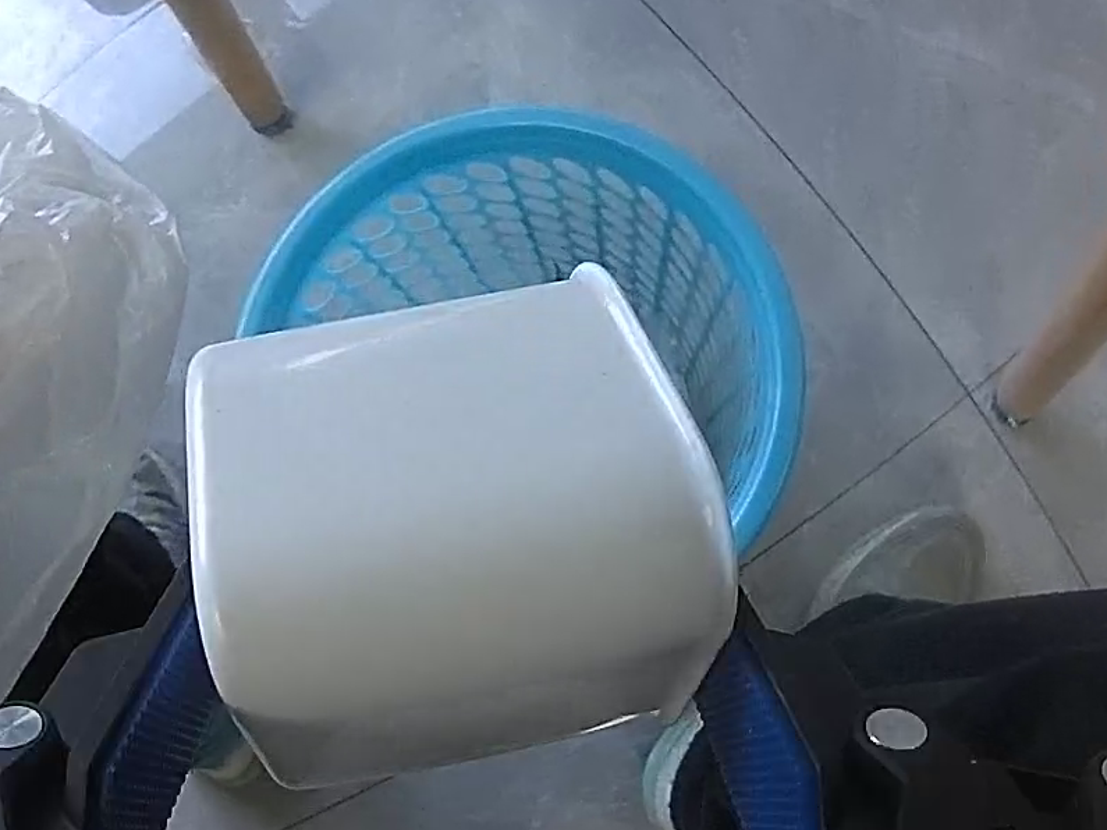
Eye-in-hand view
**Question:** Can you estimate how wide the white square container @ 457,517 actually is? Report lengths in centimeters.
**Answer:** approximately 5.8 cm

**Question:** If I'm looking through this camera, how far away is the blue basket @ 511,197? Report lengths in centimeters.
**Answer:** approximately 46.6 cm

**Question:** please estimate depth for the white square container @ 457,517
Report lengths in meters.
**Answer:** approximately 0.090 m

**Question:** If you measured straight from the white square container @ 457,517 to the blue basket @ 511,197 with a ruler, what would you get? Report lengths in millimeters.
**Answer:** approximately 391 mm

